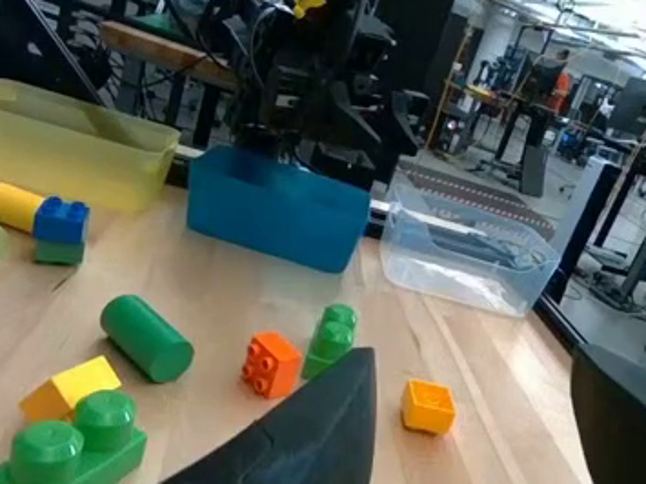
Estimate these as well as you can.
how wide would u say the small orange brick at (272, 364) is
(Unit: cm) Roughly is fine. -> 3
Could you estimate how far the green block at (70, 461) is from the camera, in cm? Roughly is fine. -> 25
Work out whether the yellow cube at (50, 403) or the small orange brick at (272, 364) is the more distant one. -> small orange brick
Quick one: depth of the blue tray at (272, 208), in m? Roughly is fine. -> 0.59
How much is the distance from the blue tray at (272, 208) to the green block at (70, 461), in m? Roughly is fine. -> 0.37
